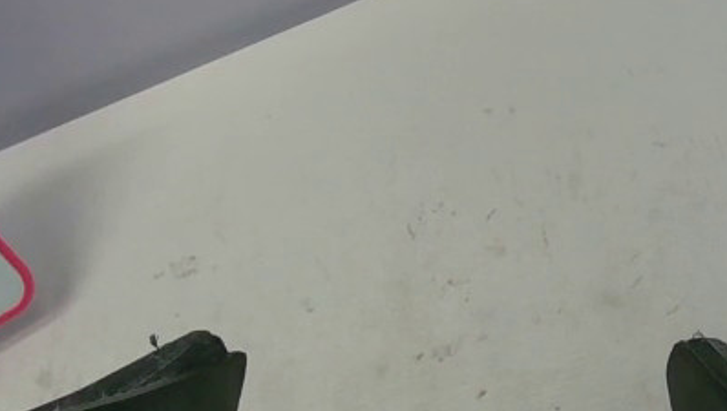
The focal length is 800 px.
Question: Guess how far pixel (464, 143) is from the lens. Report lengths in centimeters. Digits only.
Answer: 51.5

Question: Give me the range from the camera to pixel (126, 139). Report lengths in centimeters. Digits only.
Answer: 68.8

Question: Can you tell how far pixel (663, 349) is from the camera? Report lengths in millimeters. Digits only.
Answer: 378

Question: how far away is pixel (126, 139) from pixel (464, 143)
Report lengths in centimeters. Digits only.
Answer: 31.2

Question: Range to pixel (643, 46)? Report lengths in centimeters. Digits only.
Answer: 49.3

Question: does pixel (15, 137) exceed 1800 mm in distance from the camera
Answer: Nope

